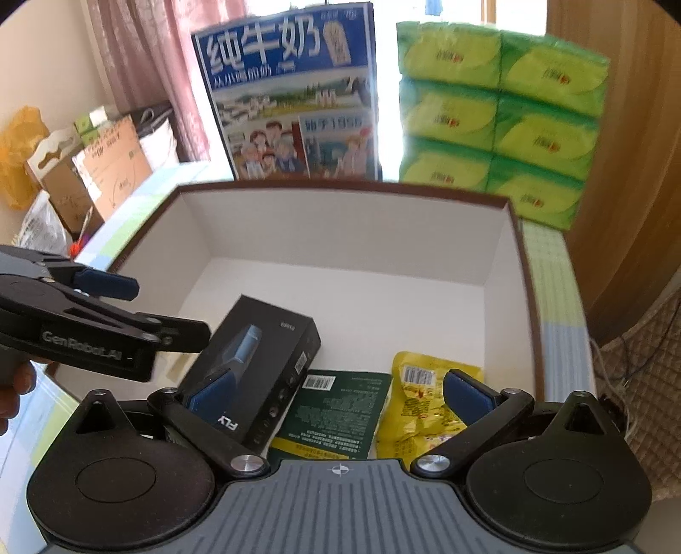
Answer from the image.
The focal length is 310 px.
From where this photo was taken, how far away is the barcode at <319, 383>?
[a] 26.1 cm
[b] 46.7 cm
Answer:
a
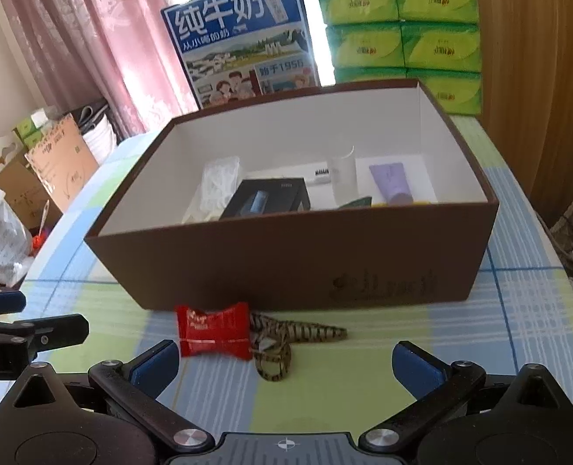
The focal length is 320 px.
From where this photo was taken, how far away is the red snack packet at <216, 330>?
[a] 52.8 cm
[b] 27.9 cm
[c] 100.0 cm
Answer:
b
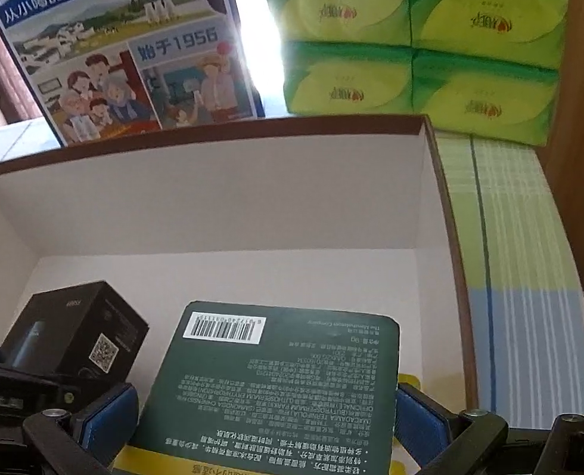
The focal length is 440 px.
From where this photo was taken, how far away is the blue milk carton at <121, 31>?
[a] 36.0 cm
[b] 158.6 cm
[c] 75.5 cm
Answer:
a
